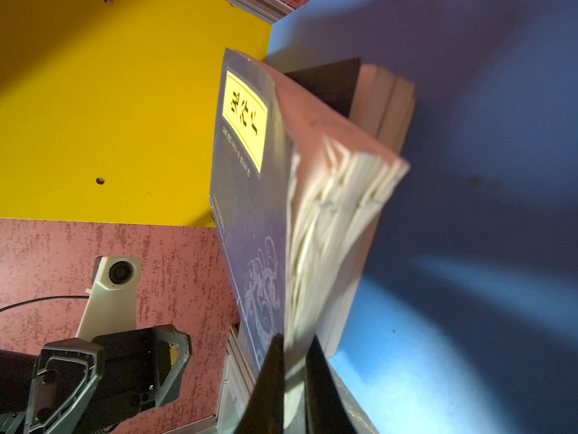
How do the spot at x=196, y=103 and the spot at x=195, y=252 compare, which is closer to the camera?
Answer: the spot at x=196, y=103
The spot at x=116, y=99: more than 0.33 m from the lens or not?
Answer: no
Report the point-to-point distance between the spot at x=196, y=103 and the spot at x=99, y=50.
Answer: 0.075 m
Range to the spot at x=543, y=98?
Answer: 0.068 m
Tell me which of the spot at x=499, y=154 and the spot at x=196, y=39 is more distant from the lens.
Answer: the spot at x=196, y=39
